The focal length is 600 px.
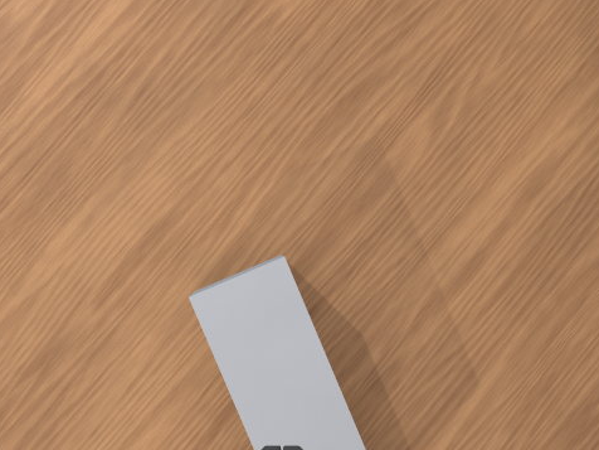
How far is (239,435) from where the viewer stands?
274 mm

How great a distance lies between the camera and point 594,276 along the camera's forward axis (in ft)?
0.952

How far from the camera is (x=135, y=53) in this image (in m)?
0.275

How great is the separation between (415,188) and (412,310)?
5.8 centimetres

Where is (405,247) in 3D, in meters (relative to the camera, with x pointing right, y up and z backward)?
(0.051, -0.011, -0.283)

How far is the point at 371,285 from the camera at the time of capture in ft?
0.921

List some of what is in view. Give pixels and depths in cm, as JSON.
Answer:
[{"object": "block", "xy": [287, 381], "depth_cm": 24.6}]

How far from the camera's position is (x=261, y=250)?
277 mm

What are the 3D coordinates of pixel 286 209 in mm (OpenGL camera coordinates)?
(-6, 7, -278)

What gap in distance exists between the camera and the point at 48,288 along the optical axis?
0.881 ft

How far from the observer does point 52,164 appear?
27.0cm

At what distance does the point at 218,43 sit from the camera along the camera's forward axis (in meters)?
0.278
